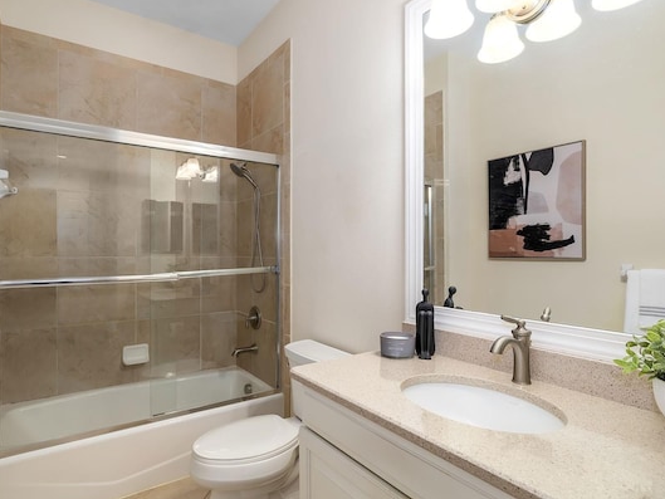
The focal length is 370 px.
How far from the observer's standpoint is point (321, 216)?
1963 mm

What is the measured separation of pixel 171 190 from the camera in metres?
2.11

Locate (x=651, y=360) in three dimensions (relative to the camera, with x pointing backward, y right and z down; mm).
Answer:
(-742, 628, 218)

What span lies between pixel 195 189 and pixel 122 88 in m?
0.94

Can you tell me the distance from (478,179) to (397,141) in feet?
1.28

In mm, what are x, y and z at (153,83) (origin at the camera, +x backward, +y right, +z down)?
(-2516, -1251, -1162)

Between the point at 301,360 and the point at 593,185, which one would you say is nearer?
the point at 593,185

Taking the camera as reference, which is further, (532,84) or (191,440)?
(191,440)

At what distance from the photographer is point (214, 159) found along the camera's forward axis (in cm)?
218

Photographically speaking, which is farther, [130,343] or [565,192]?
[130,343]

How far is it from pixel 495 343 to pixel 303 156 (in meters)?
1.48

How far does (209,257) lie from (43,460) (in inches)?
48.7

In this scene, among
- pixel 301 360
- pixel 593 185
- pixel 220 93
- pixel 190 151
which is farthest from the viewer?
pixel 220 93

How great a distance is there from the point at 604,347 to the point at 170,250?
2.04 metres

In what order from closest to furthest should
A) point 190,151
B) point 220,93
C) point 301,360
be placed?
1. point 301,360
2. point 190,151
3. point 220,93

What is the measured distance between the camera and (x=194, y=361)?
91.0 inches

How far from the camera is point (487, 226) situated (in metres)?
1.25

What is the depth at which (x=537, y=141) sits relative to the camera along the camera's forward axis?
110 centimetres

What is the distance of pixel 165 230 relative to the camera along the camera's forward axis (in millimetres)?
2118

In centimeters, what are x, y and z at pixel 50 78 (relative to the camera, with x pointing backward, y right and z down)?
(-216, -171, -104)

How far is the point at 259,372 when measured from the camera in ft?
7.79

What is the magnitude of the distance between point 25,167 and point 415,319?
6.49ft

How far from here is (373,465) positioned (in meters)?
0.88
